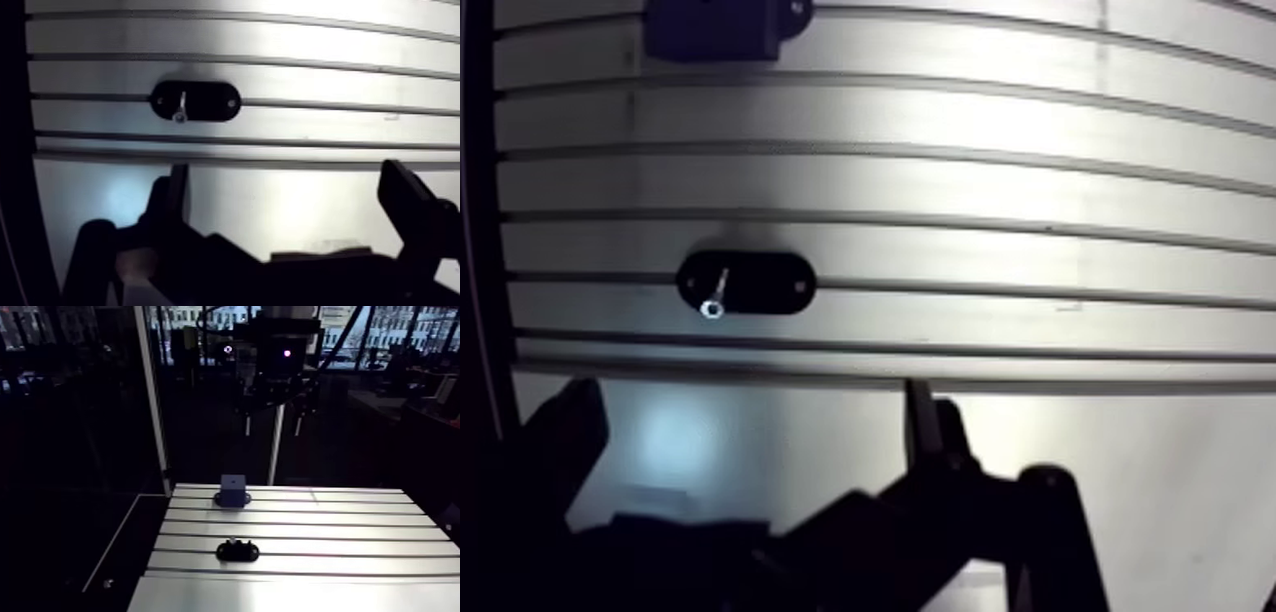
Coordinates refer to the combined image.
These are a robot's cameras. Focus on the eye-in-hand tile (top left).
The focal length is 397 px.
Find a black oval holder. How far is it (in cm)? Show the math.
Position in the image: (215, 102)
Edges: (148, 101), (241, 101)
Size in pixels = 241 - 148 = 93 px
Real size ~ 10.7 cm
Distance from the camera = focal length * real size / size in pixels = 397 * 10.7 / 93 = 45.7 cm
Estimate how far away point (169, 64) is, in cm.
44.9
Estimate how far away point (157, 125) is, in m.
0.474
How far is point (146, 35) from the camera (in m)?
0.437
